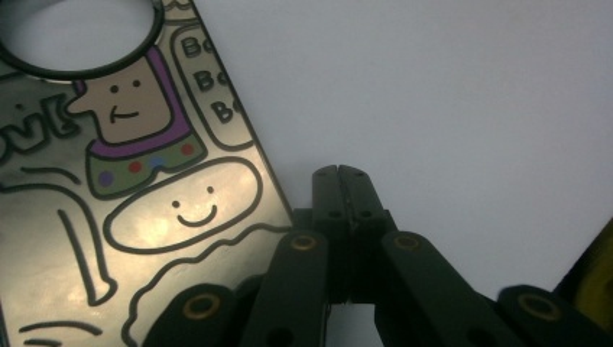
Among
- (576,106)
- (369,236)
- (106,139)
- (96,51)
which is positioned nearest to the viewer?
(369,236)

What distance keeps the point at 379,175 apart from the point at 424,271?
2.72 inches

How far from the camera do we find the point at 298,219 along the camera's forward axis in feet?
0.28

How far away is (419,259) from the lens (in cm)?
6.5

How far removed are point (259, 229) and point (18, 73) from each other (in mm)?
93

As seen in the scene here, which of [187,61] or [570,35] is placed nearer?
[187,61]

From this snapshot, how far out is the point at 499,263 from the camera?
4.92 inches

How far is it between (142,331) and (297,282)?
0.06 meters

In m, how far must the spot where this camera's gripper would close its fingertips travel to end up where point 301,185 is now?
0.01

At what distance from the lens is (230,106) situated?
11.0cm

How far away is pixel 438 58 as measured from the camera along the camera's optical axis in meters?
0.15

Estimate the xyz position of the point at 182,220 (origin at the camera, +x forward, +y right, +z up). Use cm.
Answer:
(9.6, -3.8, -1.4)

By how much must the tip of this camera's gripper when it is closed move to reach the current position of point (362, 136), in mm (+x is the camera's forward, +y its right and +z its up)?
(18, 13, 23)

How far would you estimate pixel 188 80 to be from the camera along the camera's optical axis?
0.11 m

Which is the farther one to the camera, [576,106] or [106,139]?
[576,106]

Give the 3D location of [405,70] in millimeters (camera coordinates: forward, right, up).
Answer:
(145, 46, 48)

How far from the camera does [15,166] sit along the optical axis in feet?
0.30

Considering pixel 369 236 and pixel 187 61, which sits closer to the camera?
pixel 369 236

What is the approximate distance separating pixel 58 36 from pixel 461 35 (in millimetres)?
181

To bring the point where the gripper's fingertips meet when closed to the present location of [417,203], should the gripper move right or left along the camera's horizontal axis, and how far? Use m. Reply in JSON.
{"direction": "right", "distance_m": 0.035}

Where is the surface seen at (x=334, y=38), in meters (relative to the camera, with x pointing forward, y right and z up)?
(0.144, 0.013, 0.063)

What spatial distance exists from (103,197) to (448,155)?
0.13 meters

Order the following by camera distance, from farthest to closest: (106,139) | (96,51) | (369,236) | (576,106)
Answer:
(576,106), (96,51), (106,139), (369,236)

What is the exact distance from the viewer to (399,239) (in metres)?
0.07

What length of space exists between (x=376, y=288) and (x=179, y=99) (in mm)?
87

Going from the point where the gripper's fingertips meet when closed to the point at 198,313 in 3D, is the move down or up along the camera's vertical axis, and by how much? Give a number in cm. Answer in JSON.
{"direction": "down", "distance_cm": 1.7}

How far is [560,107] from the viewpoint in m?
0.16
